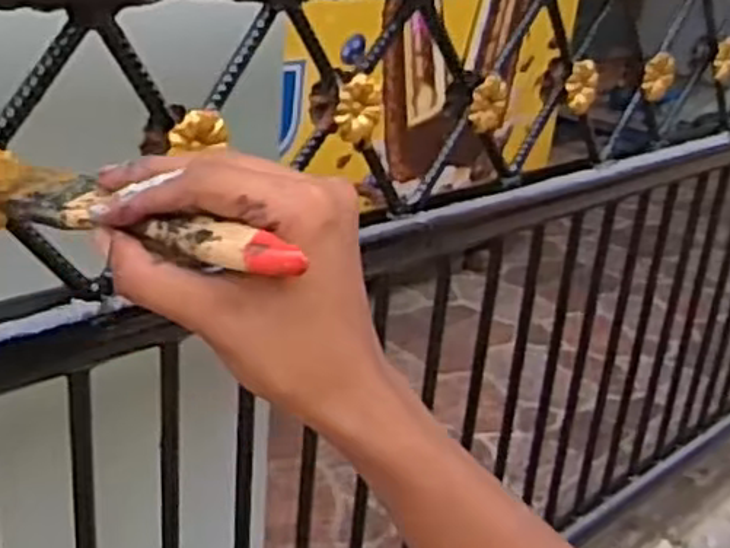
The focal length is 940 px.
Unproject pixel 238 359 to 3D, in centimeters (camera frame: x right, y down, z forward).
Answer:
(-4.9, 3.3, 36.0)

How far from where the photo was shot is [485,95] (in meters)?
0.675

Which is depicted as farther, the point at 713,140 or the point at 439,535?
the point at 713,140

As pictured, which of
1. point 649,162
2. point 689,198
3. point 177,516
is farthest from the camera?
point 689,198

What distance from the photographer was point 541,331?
84.12 inches

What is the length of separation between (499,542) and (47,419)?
11.90 inches

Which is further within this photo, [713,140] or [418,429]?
[713,140]

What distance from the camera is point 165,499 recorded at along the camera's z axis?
62.2 cm

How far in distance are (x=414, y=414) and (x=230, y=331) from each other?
0.277ft

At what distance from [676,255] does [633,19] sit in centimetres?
175.4

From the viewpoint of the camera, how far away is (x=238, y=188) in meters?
0.350

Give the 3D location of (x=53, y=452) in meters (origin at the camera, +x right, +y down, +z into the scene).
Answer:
(-0.188, 0.108, 0.565)

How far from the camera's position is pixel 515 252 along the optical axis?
7.827 feet

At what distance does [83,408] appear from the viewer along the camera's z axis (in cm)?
54.6

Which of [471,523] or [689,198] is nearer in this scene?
[471,523]

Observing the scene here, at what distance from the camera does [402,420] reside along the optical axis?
37.5 cm

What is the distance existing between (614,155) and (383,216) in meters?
0.294

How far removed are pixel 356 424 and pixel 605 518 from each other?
89.1 cm

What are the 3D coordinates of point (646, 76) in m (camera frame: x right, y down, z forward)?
(0.256, -0.179, 0.849)

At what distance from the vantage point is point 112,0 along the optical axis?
0.456 m

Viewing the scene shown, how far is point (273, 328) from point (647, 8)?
596 mm

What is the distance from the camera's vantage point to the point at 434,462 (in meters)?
0.377

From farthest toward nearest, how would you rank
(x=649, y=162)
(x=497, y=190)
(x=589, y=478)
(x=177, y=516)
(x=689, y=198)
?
1. (x=689, y=198)
2. (x=589, y=478)
3. (x=649, y=162)
4. (x=497, y=190)
5. (x=177, y=516)
